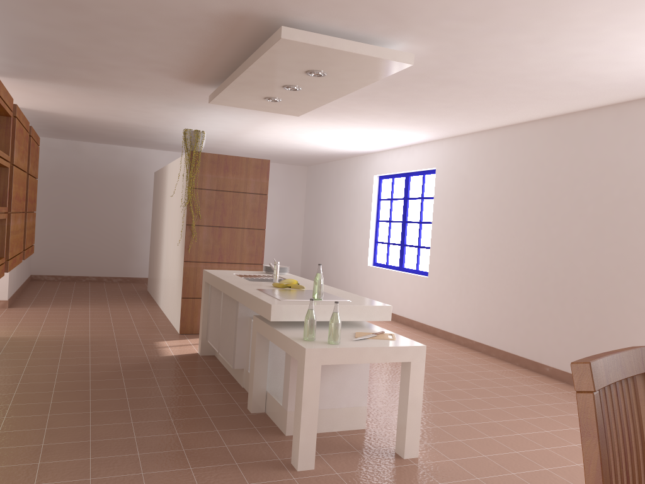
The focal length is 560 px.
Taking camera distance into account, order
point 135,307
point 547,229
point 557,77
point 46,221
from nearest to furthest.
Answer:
1. point 557,77
2. point 547,229
3. point 135,307
4. point 46,221

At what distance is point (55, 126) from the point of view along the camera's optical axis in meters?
8.37

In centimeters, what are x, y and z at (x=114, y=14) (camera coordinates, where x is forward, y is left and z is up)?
(344, 128, 140)

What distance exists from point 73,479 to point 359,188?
282 inches

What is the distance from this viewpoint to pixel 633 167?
4609 millimetres

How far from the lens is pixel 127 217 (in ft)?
33.8

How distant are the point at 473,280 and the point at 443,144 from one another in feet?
6.03

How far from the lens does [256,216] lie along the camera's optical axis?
20.9 ft

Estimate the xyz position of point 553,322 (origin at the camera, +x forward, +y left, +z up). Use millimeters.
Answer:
(5308, -2200, -769)

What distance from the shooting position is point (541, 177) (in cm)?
555

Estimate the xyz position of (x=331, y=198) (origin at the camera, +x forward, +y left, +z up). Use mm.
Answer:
(10374, -158, 801)

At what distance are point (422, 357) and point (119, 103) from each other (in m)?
4.69

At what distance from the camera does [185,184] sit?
6.26 meters

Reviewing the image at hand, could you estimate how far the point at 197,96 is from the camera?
18.4 feet

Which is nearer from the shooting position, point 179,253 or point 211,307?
point 211,307

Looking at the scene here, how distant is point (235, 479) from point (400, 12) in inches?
103

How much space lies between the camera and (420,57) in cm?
387

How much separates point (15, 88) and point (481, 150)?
5.10m

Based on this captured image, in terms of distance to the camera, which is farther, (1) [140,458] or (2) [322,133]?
(2) [322,133]

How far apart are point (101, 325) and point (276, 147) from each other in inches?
158

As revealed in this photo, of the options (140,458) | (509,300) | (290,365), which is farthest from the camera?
(509,300)

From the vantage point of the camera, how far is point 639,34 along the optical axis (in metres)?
3.20

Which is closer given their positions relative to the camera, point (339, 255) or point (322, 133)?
point (322, 133)
